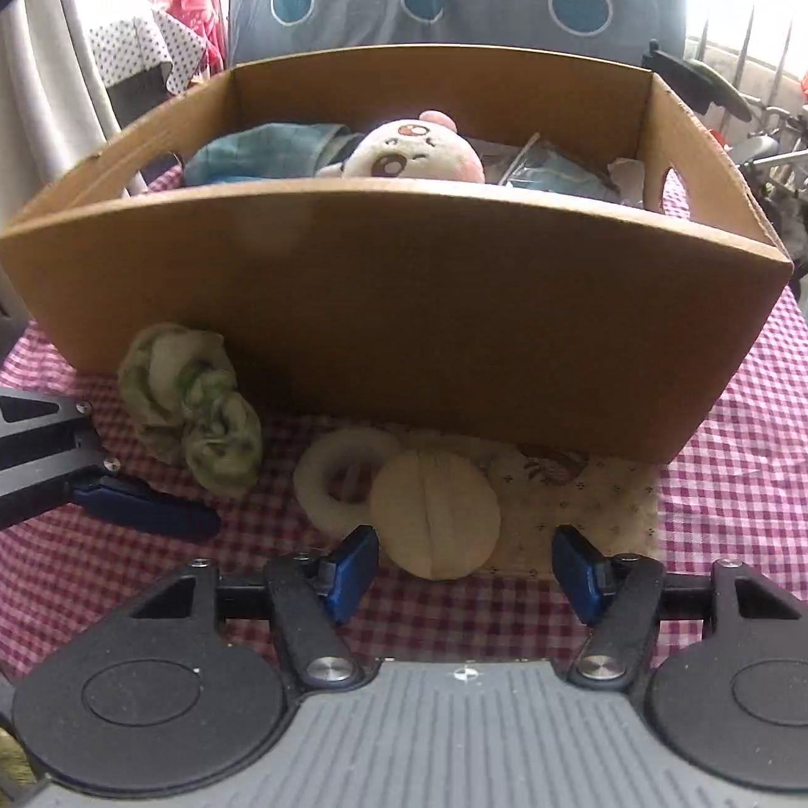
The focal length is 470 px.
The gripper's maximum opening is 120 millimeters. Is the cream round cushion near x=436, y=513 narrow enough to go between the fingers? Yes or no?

Yes

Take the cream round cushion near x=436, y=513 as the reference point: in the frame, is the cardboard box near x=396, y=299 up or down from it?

Up

